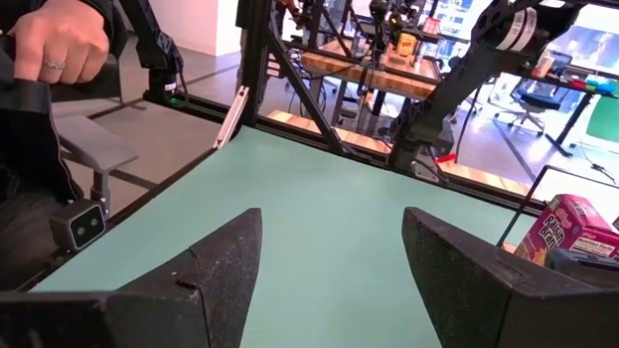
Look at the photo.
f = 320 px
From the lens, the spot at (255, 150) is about 686 mm away.
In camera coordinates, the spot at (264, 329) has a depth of 346 mm.
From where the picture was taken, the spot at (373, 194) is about 625 mm away.
